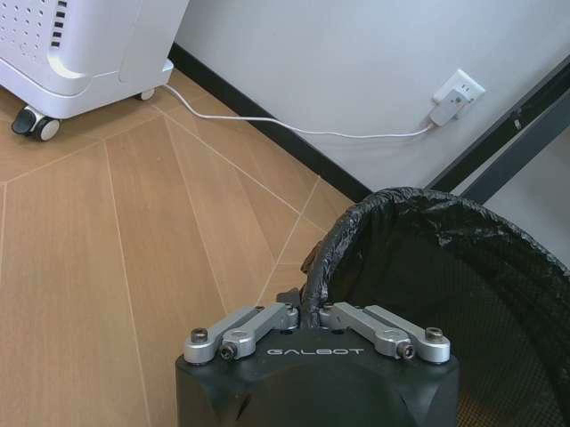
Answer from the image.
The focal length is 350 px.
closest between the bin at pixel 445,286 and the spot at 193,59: The bin at pixel 445,286
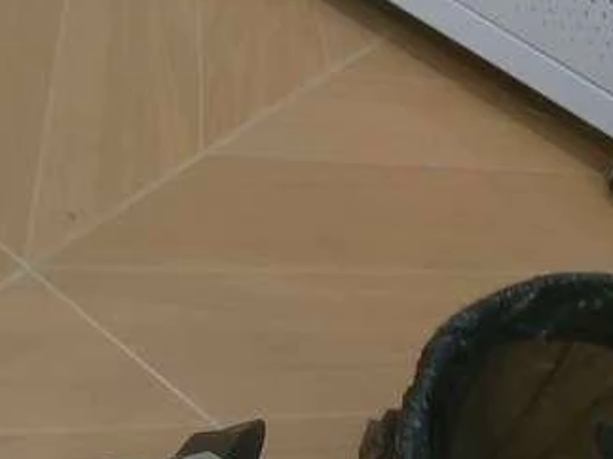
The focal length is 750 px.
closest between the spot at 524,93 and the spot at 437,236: The spot at 437,236
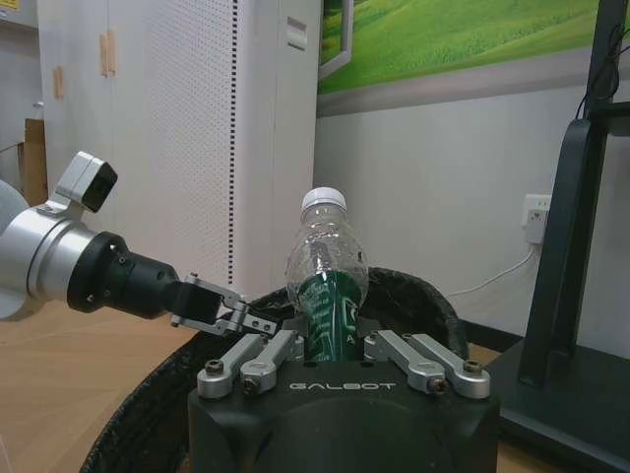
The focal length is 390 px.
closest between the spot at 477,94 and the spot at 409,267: The spot at 477,94
